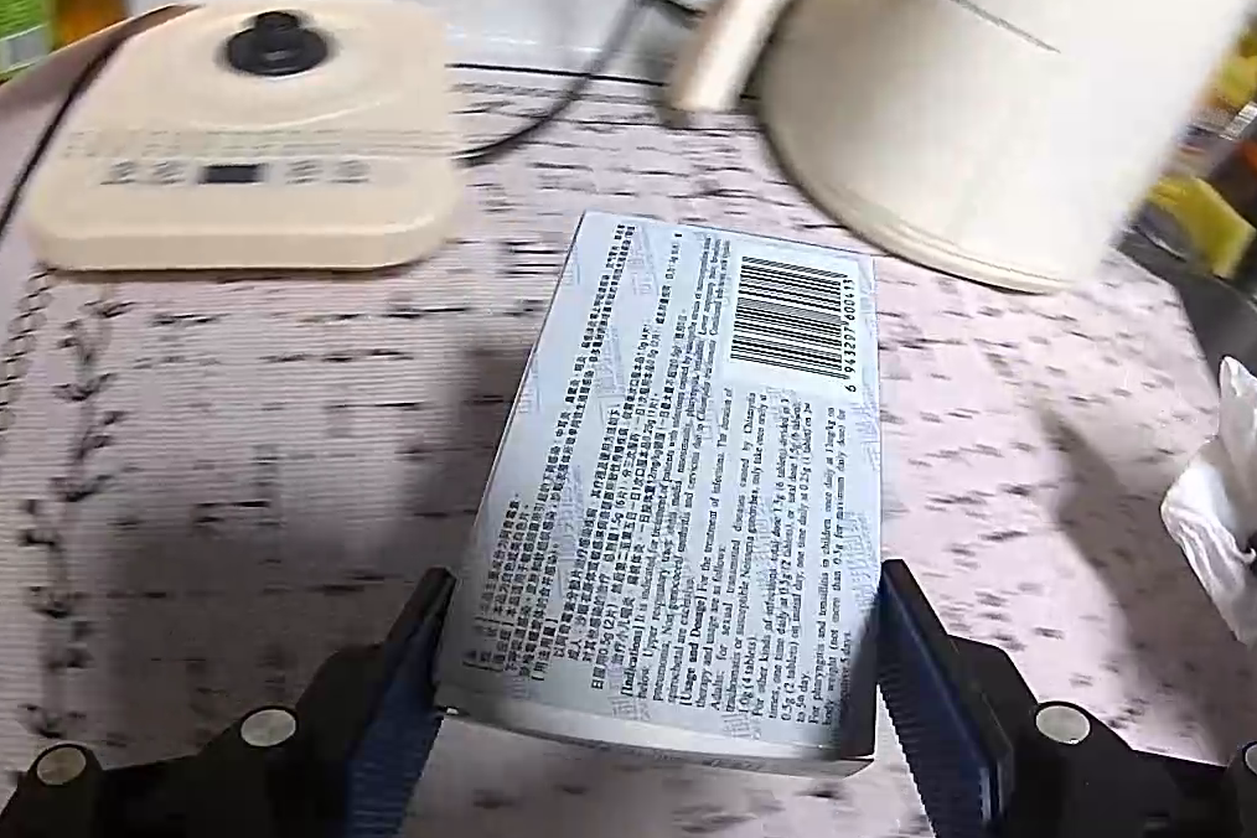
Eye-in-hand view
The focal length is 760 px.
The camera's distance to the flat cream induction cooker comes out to 0.242 meters.
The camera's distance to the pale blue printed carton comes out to 0.117 meters.
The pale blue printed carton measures 0.063 meters across.
